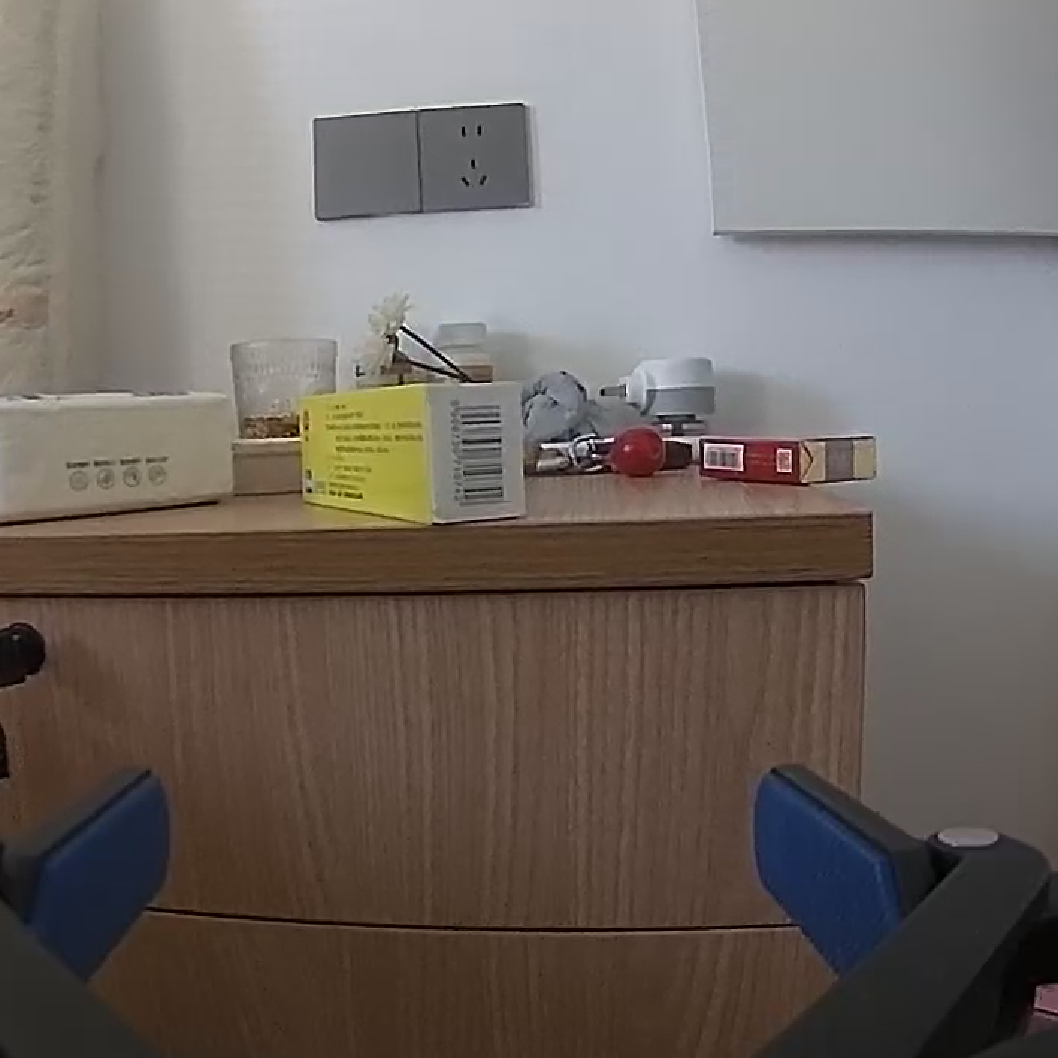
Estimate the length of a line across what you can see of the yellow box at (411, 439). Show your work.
True size ≈ 5.3 cm
Endpoints: (410, 384), (414, 523)
Apparent size = sqrt((414 - 410)^2 + (523 - 384)^2) = 139 px
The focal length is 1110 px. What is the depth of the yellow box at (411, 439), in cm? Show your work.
Distance from the camera = focal length * true size / apparent size = 1110 * 5.3 / 139 = 42.3 cm
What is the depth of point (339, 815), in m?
0.440
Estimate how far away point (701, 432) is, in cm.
81.1
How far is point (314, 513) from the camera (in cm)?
47.9
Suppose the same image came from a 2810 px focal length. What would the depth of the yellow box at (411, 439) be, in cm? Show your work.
Distance from the camera = focal length * true size / apparent size = 2810 * 5.3 / 139 = 107.1 cm
